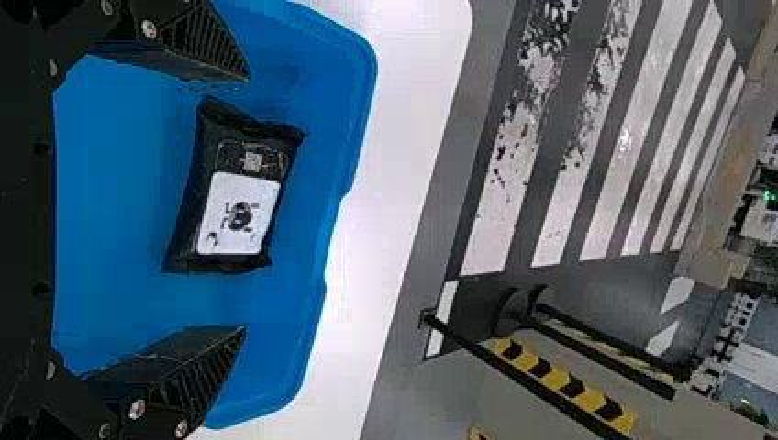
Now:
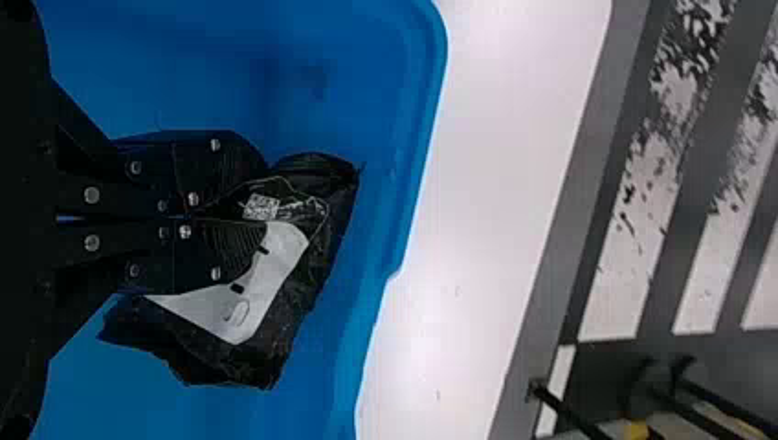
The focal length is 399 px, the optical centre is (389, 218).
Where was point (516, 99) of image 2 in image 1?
[411, 89]
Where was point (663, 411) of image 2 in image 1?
[523, 327]
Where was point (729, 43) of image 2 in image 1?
[576, 29]
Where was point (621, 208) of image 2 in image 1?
[494, 164]
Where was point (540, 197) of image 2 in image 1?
[425, 152]
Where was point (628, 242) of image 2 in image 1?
[499, 194]
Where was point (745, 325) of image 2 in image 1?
[581, 257]
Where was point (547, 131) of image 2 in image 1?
[430, 109]
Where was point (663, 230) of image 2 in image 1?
[526, 183]
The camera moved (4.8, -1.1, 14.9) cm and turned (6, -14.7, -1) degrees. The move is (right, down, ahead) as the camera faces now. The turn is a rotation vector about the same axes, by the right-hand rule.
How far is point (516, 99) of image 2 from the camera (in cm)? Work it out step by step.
Match in image 1: (411, 89)
Lens distortion: small
Without the rotation = (411, 89) rotated by (-6, 14.7, 1) degrees = (517, 130)
Shift in y = 130 − 99 = 31 px
Pixels from centre = 130 − 218 = -88 px
Depth = (focal length × move down − pixels from centre × move ahead) / shift = (399 × (-1.1) − (-88) × 14.9) / 31 = (-438.9 − (-1311.2)) / 31 = 872.3 / 31 = 28.1 cm
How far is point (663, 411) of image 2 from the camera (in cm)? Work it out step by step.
Match in image 1: (523, 327)
Lens distortion: small
Without the rotation = (523, 327) rotated by (-6, 14.7, 1) degrees = (656, 396)
Shift in y = 396 − 411 = -15 px
Pixels from centre = 396 − 218 = 178 px
Depth = (focal length × move down − pixels from centre × move ahead) / shift = (399 × (-1.1) − 178 × 14.9) / (-15) = (-438.9 − 2652.2) / (-15) = -3091.1 / (-15) = 206.1 cm
